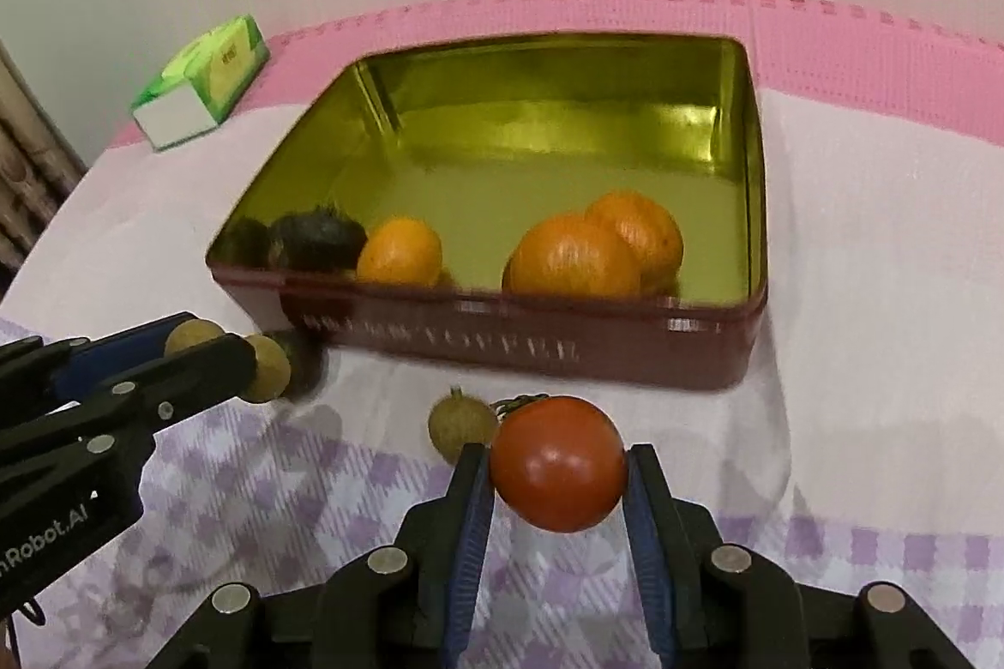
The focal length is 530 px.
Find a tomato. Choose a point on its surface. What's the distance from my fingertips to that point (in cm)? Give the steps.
Where the fingertips would meet: pixel (558, 470), depth ≈ 12.9 cm
Tomato: pixel (557, 463), depth ≈ 10.7 cm
Ahead = object depth − fingertip depth = 10.7 − 12.9 = -2.2 cm
Right of the fingertips ≈ 0.0 cm
Down from the fingertips ≈ -0.8 cm
Distance = √(ahead² + right² + down²) = √((-2.2)² + 0.0² + (-0.8)²) = 2.3 cm
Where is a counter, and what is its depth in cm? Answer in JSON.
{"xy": [946, 343], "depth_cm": 17.6}
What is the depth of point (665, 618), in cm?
7.1
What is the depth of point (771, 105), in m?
0.27
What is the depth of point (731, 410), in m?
0.18
